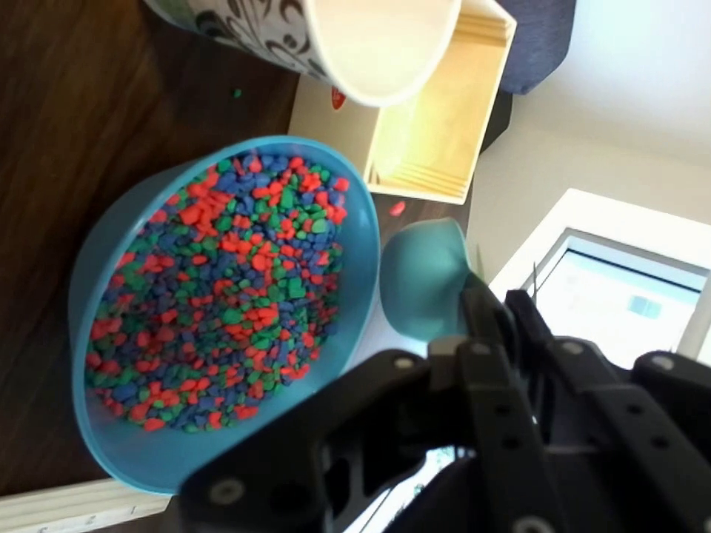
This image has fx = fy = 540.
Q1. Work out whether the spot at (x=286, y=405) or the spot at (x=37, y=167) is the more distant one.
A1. the spot at (x=286, y=405)

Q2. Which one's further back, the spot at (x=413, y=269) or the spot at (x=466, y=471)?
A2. the spot at (x=413, y=269)

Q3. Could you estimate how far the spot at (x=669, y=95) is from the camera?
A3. ~1.412m

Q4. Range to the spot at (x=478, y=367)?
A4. ~0.117m

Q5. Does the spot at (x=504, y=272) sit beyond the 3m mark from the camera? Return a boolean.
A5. false

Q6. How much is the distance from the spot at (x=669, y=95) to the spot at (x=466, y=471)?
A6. ~1.638m

